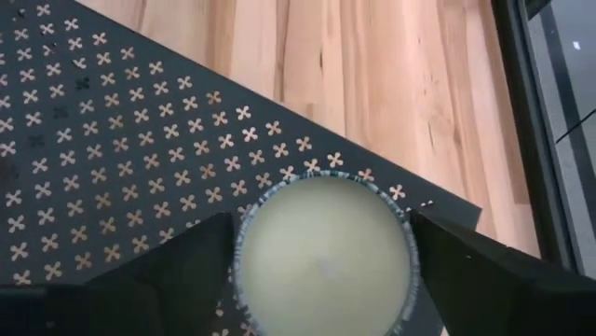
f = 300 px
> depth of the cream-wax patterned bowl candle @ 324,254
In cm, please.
About 9.5 cm
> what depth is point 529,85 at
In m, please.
About 0.305 m
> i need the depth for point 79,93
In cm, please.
About 13.8 cm
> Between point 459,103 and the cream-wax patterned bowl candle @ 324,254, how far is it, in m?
About 0.289 m
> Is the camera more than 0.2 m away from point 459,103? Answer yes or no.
Yes
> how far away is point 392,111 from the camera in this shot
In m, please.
About 0.304 m
